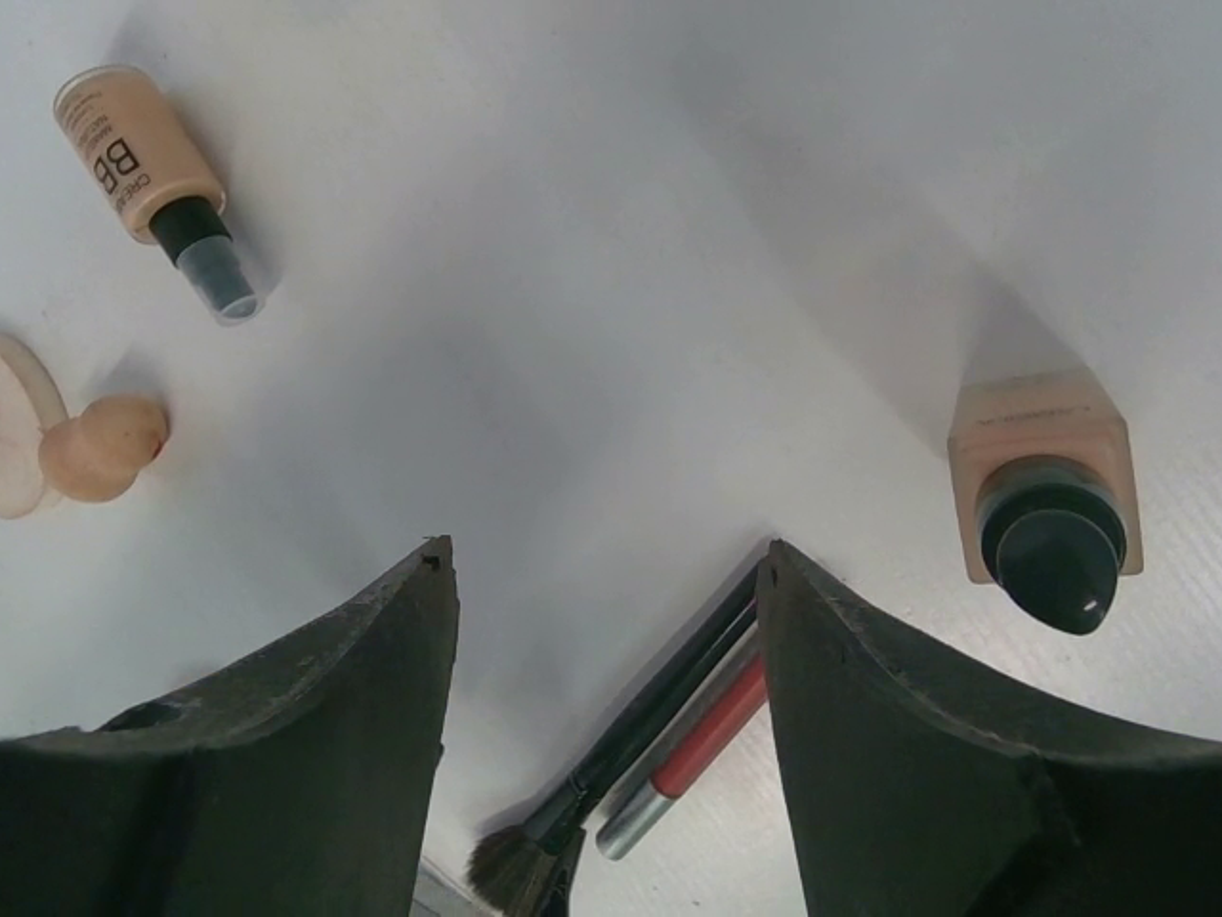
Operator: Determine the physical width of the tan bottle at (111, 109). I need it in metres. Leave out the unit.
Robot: 0.035
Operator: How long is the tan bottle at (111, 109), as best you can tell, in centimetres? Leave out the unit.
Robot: 9.8
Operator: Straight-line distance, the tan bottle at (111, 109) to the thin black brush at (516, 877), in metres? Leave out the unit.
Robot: 0.313
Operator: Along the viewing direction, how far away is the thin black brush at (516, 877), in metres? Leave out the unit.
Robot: 0.311
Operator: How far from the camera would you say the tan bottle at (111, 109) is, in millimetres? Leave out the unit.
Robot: 282
